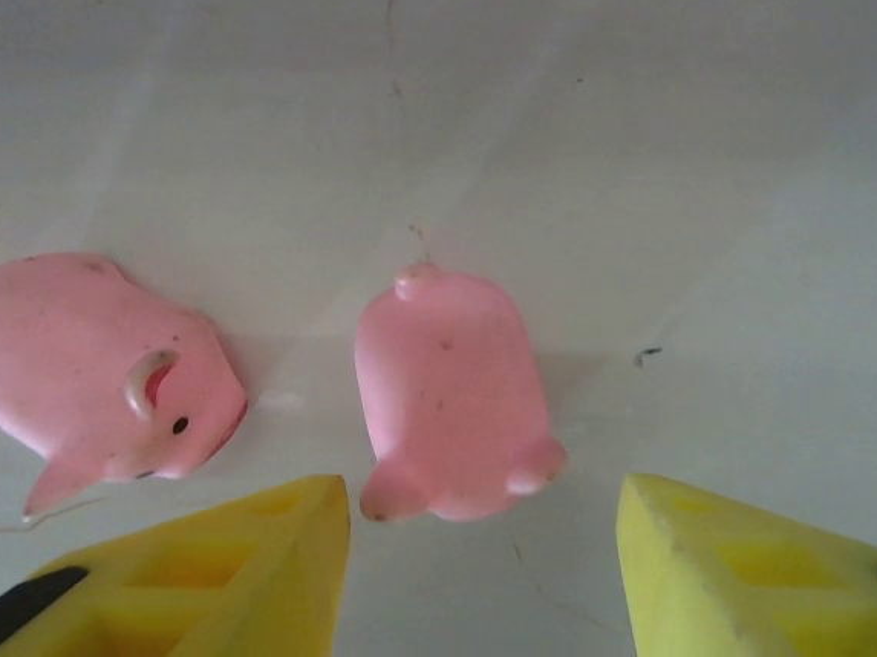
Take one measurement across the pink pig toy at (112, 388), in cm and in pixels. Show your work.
Actual size ≈ 3.9 cm
Opposite edges: (77, 253), (136, 477)
Apparent size = sqrt((136 - 77)^2 + (477 - 253)^2) = 232 px
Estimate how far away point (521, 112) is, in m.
0.105
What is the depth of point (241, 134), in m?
0.105
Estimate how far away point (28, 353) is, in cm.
9.1
